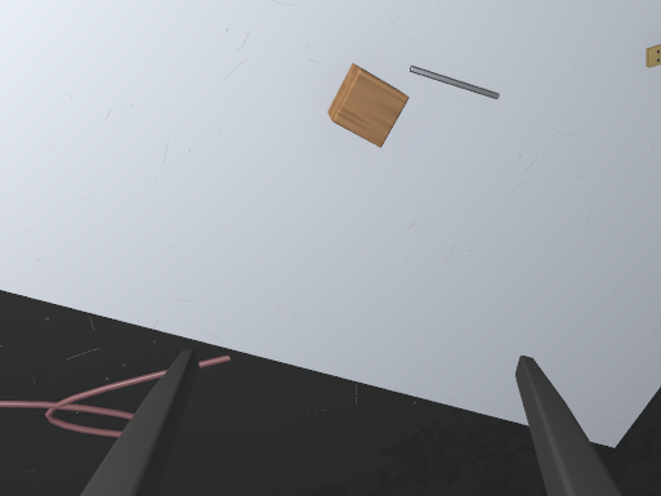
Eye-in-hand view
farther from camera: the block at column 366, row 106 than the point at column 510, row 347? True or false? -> False.
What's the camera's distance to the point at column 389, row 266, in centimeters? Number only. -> 40.0
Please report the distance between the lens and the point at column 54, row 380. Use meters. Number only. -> 0.411
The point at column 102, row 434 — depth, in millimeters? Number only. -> 429
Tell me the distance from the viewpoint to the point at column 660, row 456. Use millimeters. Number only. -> 1591
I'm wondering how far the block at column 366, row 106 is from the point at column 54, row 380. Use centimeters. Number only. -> 30.1
